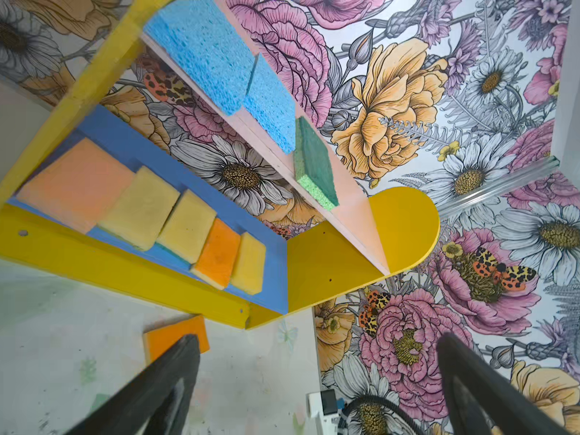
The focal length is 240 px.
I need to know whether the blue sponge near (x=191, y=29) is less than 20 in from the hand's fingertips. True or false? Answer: true
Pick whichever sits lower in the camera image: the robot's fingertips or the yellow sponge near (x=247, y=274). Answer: the robot's fingertips
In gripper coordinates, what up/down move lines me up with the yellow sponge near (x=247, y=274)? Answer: 9.5 in down
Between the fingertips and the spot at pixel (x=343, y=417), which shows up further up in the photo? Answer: the fingertips
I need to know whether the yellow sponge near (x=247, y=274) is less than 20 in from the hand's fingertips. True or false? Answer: true
